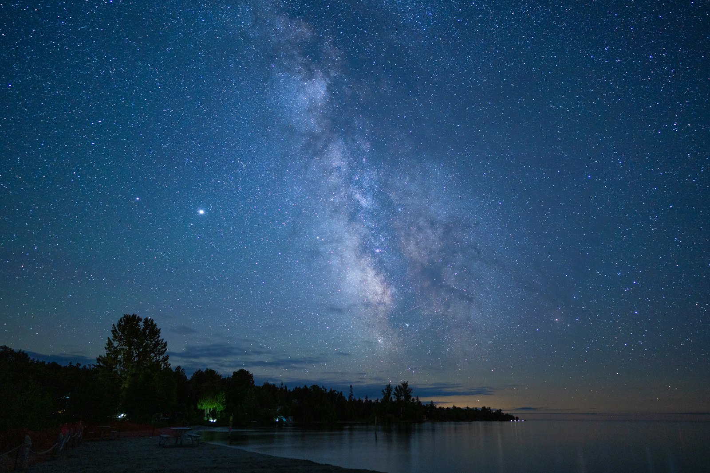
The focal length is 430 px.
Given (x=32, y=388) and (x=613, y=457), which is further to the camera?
(x=613, y=457)

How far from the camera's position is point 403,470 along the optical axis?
31.6 m

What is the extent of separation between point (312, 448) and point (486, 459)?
18.3 metres

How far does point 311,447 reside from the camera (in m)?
47.2

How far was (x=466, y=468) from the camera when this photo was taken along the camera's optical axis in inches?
1390

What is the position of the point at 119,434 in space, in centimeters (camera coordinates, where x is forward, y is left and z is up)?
(4441, 2459, -2072)

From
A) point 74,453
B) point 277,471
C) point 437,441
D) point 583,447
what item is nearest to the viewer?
point 277,471

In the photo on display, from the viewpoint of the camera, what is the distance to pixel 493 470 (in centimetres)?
3469

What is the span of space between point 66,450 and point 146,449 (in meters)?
5.71

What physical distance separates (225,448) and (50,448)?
16.9m

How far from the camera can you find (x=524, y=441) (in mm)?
75688

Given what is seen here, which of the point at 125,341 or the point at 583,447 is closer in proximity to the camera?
the point at 583,447

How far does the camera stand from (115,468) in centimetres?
2142

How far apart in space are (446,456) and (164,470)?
3274 centimetres

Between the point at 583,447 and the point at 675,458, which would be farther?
the point at 583,447

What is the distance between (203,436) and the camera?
58.4 meters

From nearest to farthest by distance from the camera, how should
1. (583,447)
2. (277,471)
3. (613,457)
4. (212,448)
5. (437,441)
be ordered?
(277,471) < (212,448) < (613,457) < (583,447) < (437,441)

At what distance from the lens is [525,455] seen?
4741 cm

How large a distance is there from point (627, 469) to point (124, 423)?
54.7 metres

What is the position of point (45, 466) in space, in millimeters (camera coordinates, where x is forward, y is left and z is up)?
(21484, 15619, -11616)

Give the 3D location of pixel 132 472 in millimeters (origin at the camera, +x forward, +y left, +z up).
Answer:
(20172, 10580, -11201)

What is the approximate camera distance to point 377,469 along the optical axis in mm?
31047

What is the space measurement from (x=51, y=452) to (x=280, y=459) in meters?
13.5
